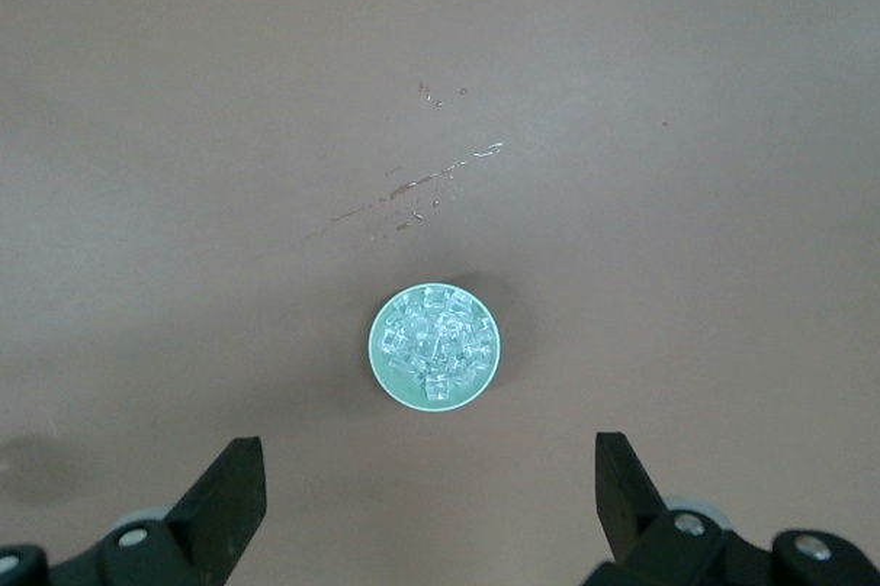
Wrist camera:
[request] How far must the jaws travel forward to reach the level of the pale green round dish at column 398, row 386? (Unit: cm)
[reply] 40.8
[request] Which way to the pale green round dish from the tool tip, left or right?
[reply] left
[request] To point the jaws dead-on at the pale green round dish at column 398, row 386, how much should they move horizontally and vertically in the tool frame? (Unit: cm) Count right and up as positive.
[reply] -5.7, -14.1
